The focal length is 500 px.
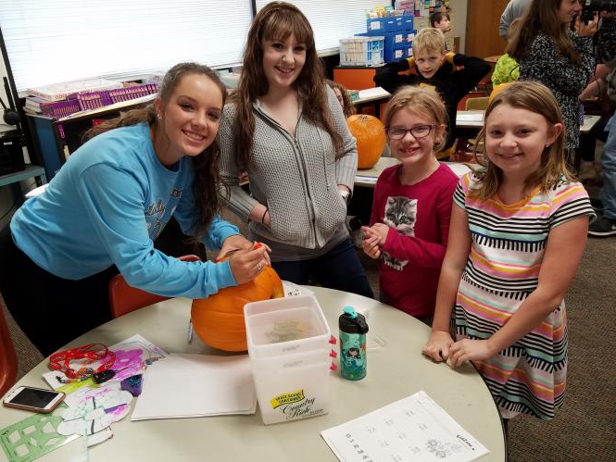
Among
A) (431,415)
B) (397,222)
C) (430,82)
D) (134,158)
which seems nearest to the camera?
(431,415)

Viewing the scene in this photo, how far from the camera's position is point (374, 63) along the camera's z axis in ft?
18.4

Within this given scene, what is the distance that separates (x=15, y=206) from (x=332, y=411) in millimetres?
3577

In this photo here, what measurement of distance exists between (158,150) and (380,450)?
3.04ft

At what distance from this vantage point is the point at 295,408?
1036 mm

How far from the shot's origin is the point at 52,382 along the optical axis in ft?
3.94

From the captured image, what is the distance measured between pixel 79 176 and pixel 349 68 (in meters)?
4.84

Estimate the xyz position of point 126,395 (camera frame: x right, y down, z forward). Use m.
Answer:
(-0.41, 0.37, 1.15)

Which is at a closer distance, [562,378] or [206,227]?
[562,378]

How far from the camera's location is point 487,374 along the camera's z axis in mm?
1352

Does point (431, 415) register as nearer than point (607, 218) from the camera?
Yes

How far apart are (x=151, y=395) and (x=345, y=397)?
1.44ft

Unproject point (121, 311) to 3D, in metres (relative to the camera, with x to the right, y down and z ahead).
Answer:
(-0.57, 0.25, 1.55)

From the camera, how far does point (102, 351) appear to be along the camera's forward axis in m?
1.32

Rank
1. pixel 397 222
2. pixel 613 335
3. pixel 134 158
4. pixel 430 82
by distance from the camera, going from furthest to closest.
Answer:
pixel 430 82 → pixel 613 335 → pixel 397 222 → pixel 134 158

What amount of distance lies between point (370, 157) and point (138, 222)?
6.37ft

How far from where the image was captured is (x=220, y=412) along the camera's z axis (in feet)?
3.55

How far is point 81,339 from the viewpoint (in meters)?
1.38

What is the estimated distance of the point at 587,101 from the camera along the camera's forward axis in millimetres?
4815

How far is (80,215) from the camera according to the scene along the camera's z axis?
1.37m

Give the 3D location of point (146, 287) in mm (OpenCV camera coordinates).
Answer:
(-394, 138, 1235)

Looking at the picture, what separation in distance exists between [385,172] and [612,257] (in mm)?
2429

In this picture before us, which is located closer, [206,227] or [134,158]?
[134,158]
